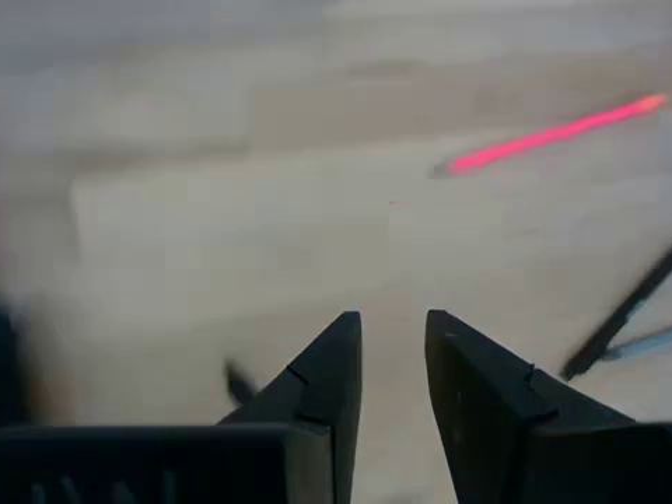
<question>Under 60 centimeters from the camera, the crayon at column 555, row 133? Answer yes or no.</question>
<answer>yes</answer>
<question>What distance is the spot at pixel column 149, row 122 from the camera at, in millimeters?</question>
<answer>It's about 274 millimeters away.</answer>
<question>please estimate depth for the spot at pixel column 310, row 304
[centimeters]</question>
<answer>About 29.3 centimeters from the camera.</answer>
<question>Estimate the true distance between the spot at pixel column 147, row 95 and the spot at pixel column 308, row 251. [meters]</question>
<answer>About 0.134 meters apart.</answer>
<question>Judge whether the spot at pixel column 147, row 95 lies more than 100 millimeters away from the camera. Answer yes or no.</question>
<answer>yes</answer>
